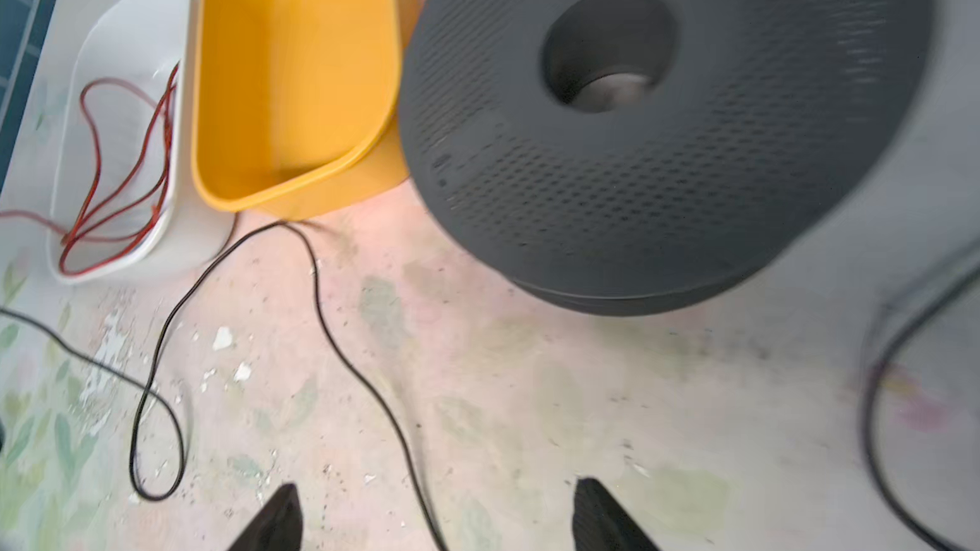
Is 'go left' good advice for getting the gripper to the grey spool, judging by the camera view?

No

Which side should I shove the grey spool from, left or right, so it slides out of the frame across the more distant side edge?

Right

